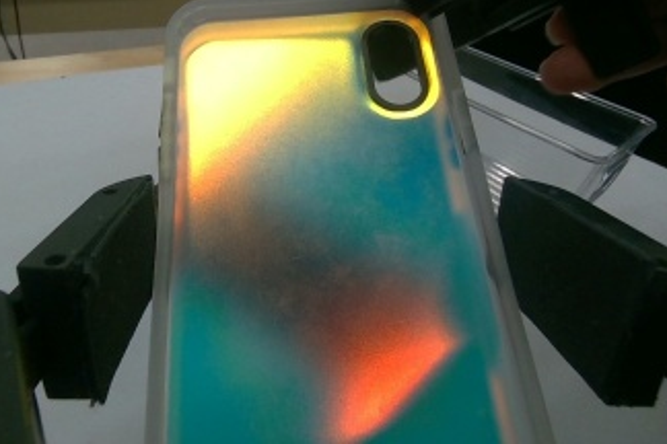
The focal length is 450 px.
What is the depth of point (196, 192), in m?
0.09
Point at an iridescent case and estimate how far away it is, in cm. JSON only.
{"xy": [336, 317], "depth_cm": 8.0}
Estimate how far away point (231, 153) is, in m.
0.09
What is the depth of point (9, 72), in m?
0.42
